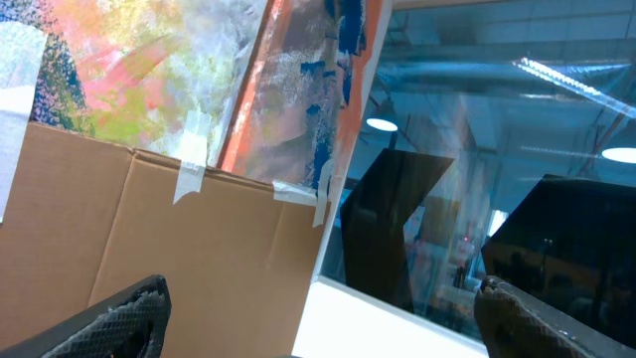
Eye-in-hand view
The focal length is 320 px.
Operator: Does the spot at (245, 256) sit beyond the 2000 mm mark from the camera? (yes/no)
Robot: No
Operator: Along the viewing direction, how far away is the spot at (64, 246)?
Robot: 428 mm
Operator: the camera and the spot at (360, 27) more than 2000 mm apart? (yes/no)
Robot: No
Operator: I'm wondering how far the spot at (64, 246) is from the spot at (16, 329).
Robot: 111 mm
Operator: What's the depth of the spot at (259, 198) in this frame?
Robot: 719 mm
Operator: I need the actual distance from the spot at (360, 27) to the spot at (268, 81), not the on-screen one.
Robot: 393 mm
